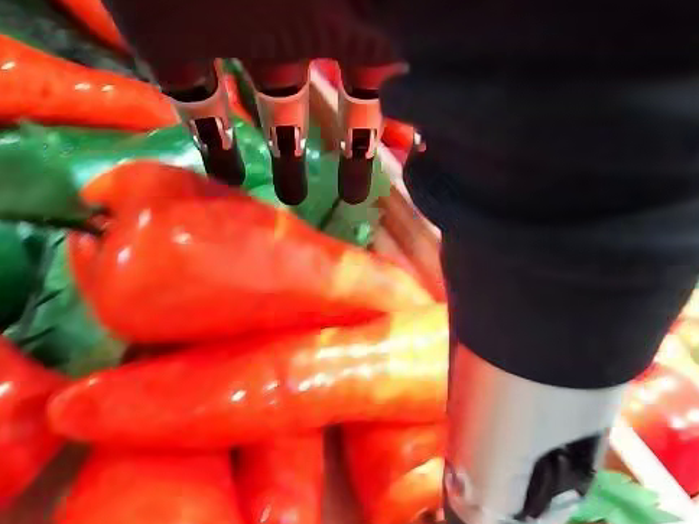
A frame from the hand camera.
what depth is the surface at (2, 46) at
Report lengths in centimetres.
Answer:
I'd say 18.5 centimetres.
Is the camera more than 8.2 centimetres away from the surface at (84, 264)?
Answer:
Yes.
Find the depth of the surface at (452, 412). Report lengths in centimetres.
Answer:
About 8.3 centimetres.
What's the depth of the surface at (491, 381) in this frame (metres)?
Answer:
About 0.071 metres from the camera.
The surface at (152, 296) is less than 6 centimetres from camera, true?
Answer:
No.
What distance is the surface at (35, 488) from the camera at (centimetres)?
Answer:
Its depth is about 11.9 centimetres.
